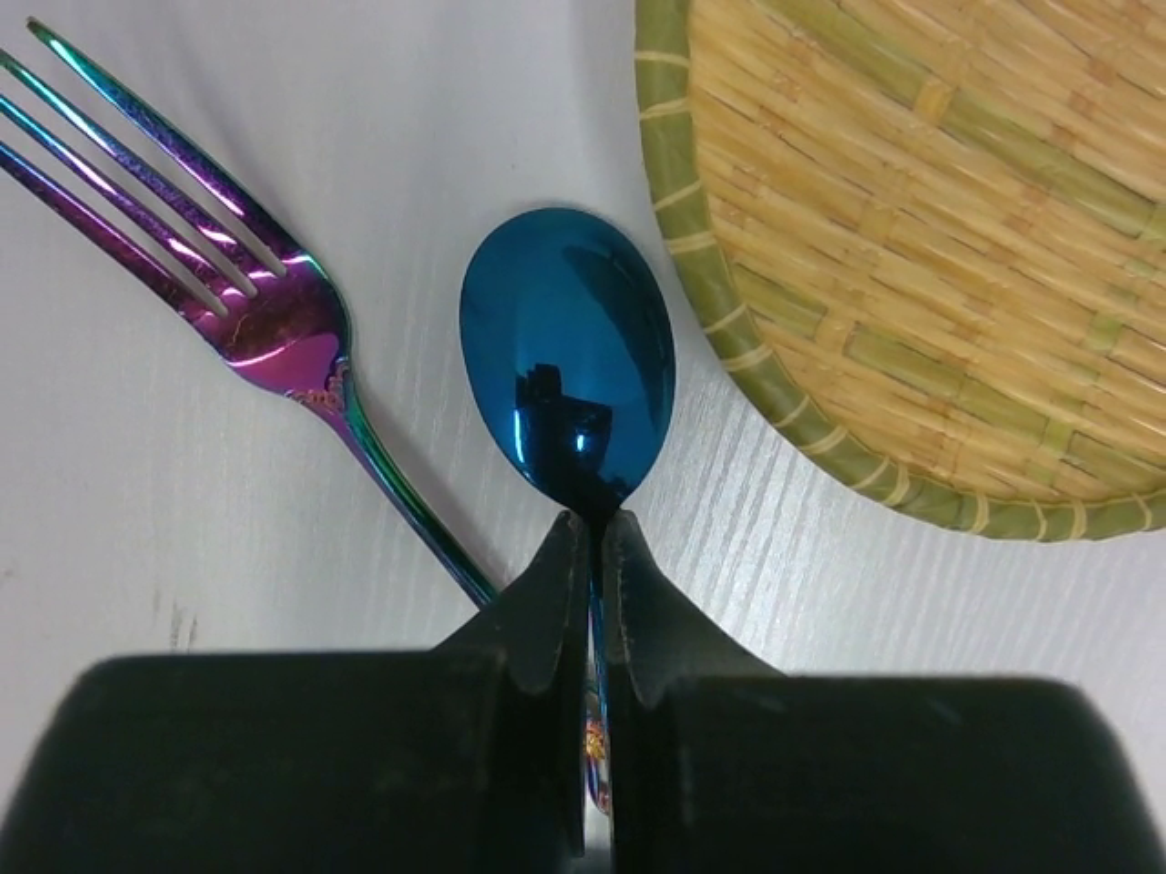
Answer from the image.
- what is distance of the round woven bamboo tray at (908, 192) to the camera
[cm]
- 12.9 cm
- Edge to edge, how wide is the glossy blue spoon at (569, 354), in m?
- 0.039 m
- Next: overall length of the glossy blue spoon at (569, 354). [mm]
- 58 mm
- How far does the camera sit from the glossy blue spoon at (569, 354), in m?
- 0.132 m
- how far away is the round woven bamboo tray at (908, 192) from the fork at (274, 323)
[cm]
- 12.0 cm
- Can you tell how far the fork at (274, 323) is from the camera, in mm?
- 134 mm
